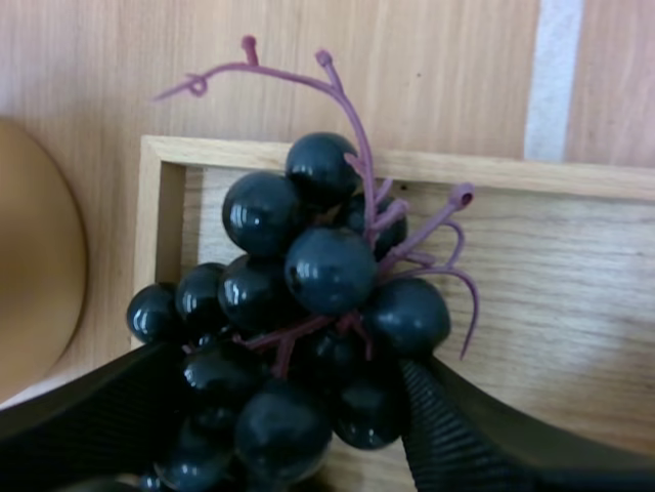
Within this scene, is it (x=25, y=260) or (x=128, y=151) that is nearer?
(x=25, y=260)

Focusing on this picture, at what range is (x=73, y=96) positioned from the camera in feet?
0.530

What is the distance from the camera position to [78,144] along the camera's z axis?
0.163 m

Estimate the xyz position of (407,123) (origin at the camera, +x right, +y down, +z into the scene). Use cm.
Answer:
(2.6, -4.2, 13.1)

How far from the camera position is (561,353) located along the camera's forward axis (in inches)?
4.69

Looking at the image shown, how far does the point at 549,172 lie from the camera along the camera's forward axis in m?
0.101

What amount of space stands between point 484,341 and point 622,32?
0.100 metres

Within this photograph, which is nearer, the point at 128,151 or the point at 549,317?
the point at 549,317

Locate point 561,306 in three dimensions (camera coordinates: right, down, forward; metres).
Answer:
(0.069, 0.017, 0.118)

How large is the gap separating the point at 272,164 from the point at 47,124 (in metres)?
0.116

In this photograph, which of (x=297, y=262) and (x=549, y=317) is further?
(x=549, y=317)

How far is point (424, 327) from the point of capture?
0.092 metres

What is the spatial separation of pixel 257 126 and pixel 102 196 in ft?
0.241

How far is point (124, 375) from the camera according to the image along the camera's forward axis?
8.8cm

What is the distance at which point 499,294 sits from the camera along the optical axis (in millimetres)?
122

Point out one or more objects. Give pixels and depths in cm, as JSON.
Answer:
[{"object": "grapes", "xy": [308, 297], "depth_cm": 8.3}]

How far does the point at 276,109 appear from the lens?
14.1 cm

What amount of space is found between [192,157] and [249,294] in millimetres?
57
